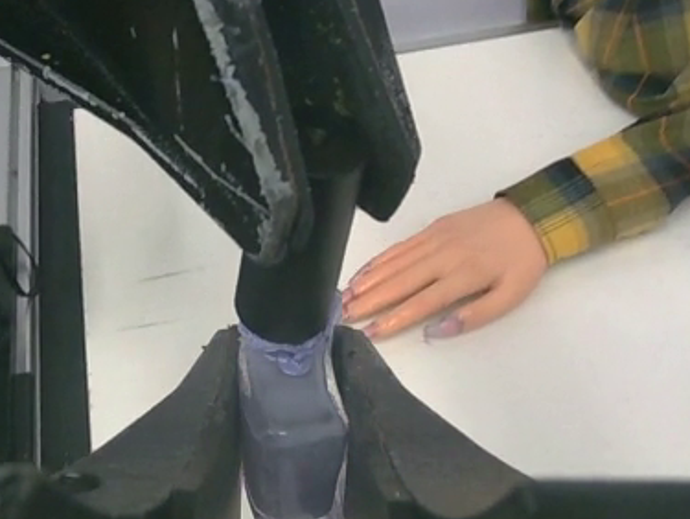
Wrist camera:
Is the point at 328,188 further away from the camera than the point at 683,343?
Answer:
no
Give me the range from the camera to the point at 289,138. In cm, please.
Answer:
Looking through the camera, the point at 289,138 is about 8.4 centimetres away.
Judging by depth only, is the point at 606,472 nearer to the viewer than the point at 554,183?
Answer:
yes
